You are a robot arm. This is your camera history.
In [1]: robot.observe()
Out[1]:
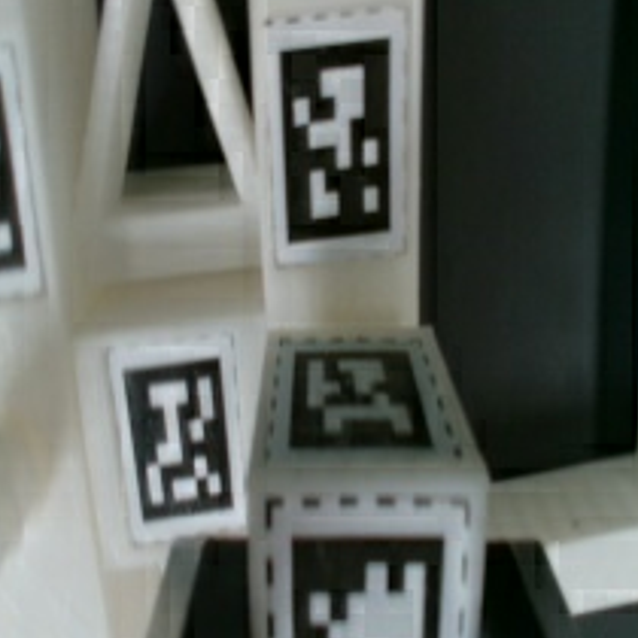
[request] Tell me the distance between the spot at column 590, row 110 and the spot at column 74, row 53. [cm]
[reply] around 17.6 cm
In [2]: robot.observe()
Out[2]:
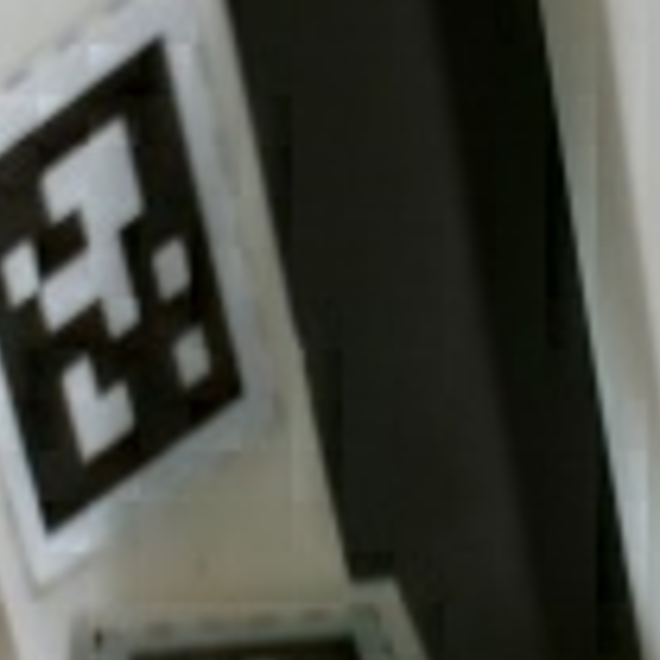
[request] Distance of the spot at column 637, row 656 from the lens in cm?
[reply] around 21.8 cm
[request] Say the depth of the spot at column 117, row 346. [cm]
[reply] around 9.0 cm
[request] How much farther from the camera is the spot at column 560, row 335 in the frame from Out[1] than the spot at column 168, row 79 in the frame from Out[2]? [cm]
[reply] 11.5 cm
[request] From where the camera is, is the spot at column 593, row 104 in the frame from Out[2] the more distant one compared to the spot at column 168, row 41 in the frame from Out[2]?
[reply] yes
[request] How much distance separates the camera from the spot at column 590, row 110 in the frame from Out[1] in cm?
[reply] around 18.4 cm
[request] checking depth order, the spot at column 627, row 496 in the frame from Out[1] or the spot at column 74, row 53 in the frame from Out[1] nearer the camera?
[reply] the spot at column 74, row 53 in the frame from Out[1]
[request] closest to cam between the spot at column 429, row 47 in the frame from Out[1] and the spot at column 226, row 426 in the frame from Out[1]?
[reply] the spot at column 226, row 426 in the frame from Out[1]
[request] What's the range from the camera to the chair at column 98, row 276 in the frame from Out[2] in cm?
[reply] around 8.8 cm
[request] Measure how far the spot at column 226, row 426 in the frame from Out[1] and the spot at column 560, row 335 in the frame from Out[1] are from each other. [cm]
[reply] around 15.2 cm
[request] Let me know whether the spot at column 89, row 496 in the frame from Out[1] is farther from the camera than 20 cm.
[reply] no
